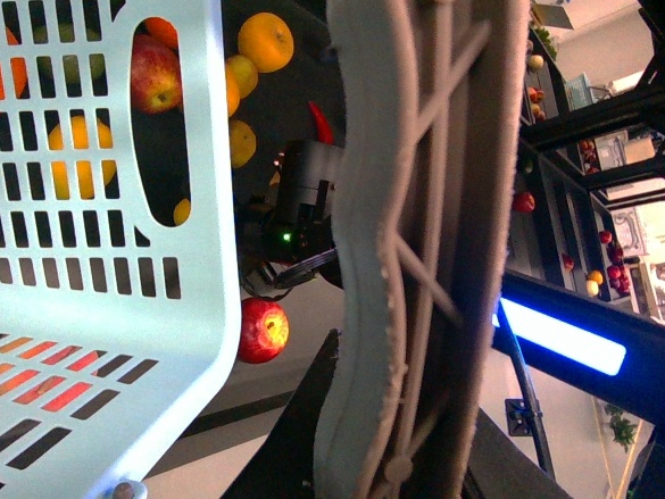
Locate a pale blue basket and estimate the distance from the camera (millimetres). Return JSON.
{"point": [89, 257], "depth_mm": 245}
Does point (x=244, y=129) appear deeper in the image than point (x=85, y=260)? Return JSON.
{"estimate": true}
